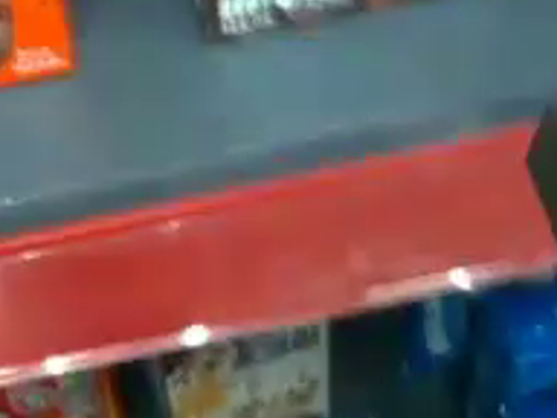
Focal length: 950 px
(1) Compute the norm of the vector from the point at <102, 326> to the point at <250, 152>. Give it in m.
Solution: Measured in 3D, the distance from the point at <102, 326> to the point at <250, 152> is 0.061 m.
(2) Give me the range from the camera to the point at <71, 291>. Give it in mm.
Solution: In this image, the depth of the point at <71, 291> is roughly 246 mm.
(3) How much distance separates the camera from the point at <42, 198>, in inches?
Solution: The range from the camera to the point at <42, 198> is 9.7 in.
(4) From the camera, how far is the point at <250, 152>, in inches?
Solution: The camera sees the point at <250, 152> at a depth of 10.2 in.
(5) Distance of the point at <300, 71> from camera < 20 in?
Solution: Yes.
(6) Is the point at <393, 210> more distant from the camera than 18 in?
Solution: No.
